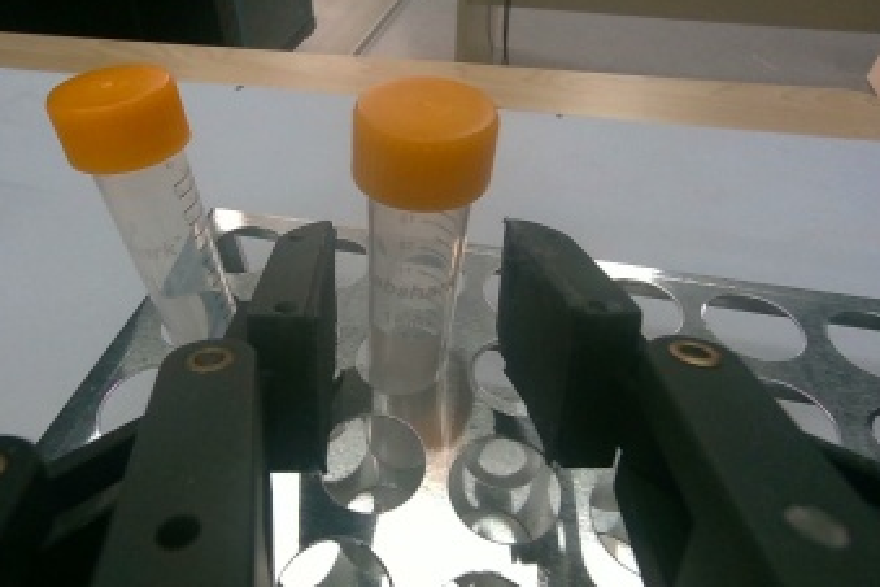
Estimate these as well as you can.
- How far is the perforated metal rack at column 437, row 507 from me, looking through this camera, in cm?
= 9.3
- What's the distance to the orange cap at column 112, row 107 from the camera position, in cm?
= 8.8
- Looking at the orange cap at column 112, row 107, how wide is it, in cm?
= 1.9
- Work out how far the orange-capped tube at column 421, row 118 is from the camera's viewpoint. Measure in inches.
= 3.1
